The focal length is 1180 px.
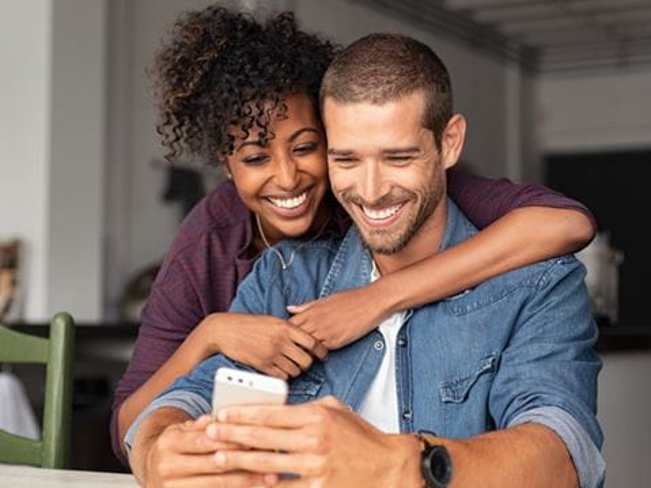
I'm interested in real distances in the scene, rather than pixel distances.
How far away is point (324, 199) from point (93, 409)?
263 cm

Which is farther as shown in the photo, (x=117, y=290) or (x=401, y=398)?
(x=117, y=290)

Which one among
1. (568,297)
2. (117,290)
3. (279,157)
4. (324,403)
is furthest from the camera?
(117,290)

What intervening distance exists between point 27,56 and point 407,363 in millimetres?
4118

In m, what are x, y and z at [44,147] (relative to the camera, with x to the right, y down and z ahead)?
(-1.26, -0.43, 5.35)

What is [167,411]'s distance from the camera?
1.64m

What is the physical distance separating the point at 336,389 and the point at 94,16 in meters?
4.19

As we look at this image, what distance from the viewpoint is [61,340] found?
197cm

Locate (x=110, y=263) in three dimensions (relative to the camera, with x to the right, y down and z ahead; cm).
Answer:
(-106, 9, 591)

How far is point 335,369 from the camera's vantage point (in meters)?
1.75

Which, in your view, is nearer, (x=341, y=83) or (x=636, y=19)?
(x=341, y=83)

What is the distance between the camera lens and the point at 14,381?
390 cm

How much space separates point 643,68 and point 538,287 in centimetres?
905

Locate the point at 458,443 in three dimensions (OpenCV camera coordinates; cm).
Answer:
(15, 22, 130)

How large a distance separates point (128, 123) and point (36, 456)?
13.7 feet

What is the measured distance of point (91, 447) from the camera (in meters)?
4.42

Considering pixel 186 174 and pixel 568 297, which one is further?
pixel 186 174

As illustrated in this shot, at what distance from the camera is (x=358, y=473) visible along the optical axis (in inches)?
46.4

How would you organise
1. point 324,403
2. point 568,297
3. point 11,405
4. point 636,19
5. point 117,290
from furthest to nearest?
1. point 636,19
2. point 117,290
3. point 11,405
4. point 568,297
5. point 324,403

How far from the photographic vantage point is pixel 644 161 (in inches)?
409

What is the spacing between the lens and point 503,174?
10250 millimetres

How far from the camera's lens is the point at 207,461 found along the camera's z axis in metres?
1.32

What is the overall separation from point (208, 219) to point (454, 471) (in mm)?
1100
